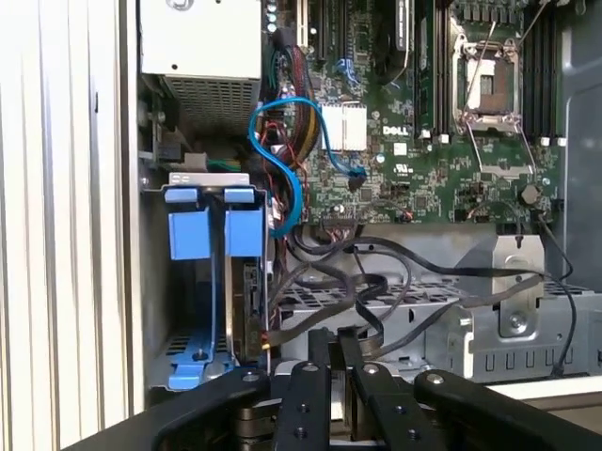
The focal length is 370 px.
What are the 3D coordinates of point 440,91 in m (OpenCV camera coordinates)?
(0.136, -0.135, 0.360)

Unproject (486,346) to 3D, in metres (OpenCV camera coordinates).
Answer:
(0.153, 0.095, 0.303)

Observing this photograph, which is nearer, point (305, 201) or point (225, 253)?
point (225, 253)

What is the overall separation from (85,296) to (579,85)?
1.749ft

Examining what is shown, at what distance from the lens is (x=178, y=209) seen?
0.209 meters

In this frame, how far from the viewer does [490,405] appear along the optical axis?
93 mm

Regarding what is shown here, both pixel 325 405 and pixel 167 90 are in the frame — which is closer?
pixel 325 405

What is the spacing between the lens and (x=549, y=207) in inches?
16.02

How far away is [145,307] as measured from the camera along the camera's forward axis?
215mm

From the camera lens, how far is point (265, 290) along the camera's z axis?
0.740 ft

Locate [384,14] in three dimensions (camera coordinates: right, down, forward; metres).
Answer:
(0.073, -0.187, 0.320)

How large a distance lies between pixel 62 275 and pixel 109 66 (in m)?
0.198

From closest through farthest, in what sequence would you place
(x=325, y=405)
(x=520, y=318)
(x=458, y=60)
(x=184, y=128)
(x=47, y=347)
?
(x=325, y=405) < (x=184, y=128) < (x=520, y=318) < (x=47, y=347) < (x=458, y=60)

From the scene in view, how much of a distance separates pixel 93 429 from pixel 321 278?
10.11 inches

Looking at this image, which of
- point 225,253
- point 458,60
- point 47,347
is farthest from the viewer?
point 458,60

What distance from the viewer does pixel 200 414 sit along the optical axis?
0.306 feet

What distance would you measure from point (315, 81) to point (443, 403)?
12.40 inches

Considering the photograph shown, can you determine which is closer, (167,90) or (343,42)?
(167,90)

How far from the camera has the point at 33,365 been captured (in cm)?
33.5

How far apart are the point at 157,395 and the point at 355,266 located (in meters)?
0.223

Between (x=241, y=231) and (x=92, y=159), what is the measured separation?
21.4 centimetres

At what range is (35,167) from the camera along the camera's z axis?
33.1 cm

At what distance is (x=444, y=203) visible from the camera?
0.382 meters
